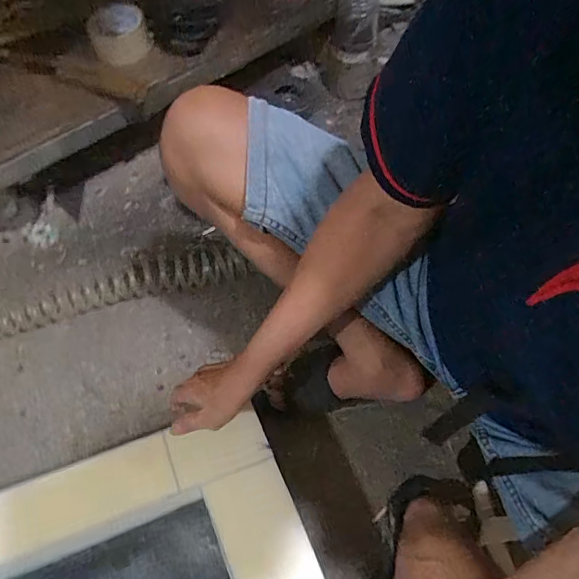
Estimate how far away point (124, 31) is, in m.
0.778
